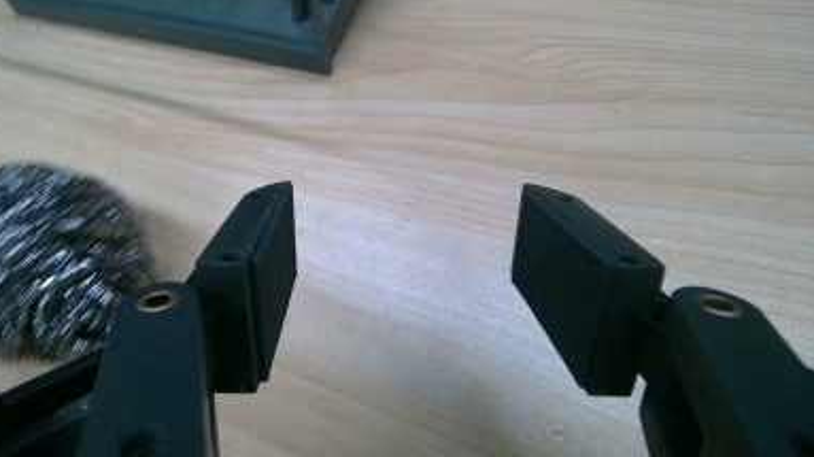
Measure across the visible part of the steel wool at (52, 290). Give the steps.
Real size ≈ 5.9 cm
Opposite edges: (52, 166), (52, 360)
Size in pixels = 360 - 166 = 194 px
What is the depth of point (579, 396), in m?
0.125
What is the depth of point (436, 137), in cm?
18.8
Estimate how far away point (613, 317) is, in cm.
7.3
